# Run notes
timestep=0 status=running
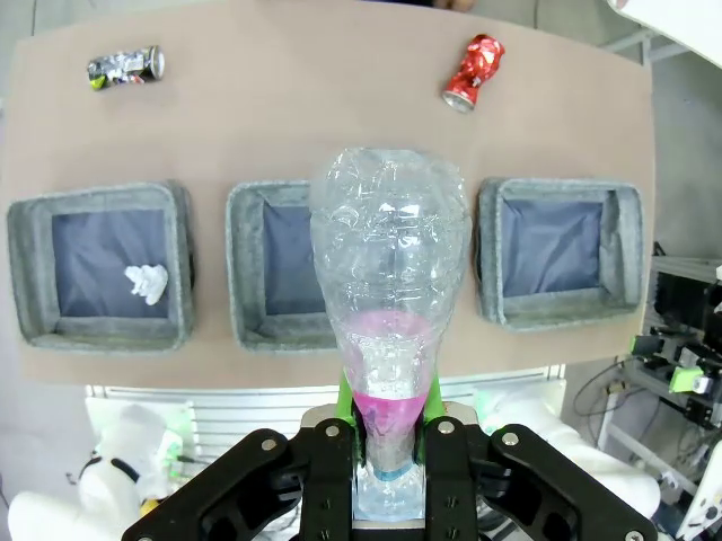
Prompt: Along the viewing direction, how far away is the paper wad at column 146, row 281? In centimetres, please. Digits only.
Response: 50.9

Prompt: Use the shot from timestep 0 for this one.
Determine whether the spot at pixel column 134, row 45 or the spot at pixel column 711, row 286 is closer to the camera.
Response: spot at pixel column 134, row 45

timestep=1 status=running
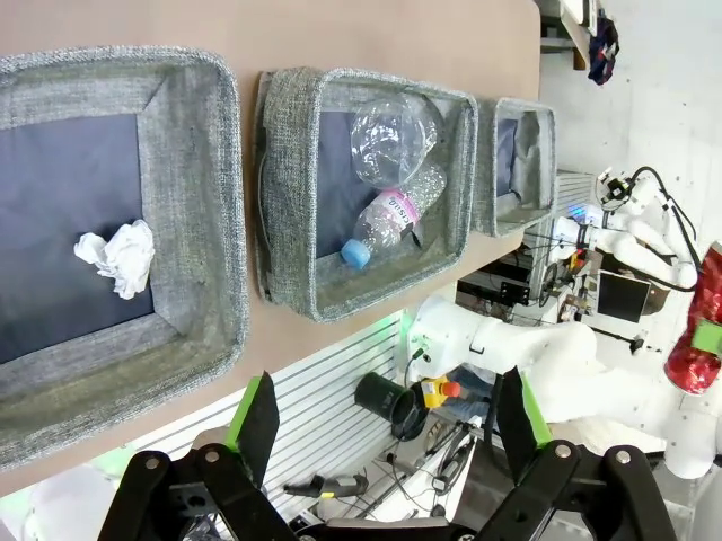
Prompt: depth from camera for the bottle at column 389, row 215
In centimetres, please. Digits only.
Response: 45.1

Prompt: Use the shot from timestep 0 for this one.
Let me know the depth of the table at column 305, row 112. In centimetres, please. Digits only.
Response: 54.5

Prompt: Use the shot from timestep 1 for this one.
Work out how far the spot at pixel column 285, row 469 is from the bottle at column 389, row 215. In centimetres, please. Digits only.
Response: 55.0

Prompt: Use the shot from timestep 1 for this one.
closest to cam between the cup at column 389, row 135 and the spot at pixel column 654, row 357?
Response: cup at column 389, row 135

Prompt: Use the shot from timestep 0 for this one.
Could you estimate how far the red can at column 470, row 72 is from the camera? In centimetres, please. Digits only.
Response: 52.8

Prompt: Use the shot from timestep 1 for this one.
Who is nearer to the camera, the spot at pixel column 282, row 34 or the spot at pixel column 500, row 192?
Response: spot at pixel column 282, row 34

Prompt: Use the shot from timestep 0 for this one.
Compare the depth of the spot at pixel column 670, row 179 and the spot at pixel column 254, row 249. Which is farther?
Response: spot at pixel column 670, row 179

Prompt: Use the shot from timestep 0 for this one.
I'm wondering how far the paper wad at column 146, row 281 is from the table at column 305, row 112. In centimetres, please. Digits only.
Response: 32.4

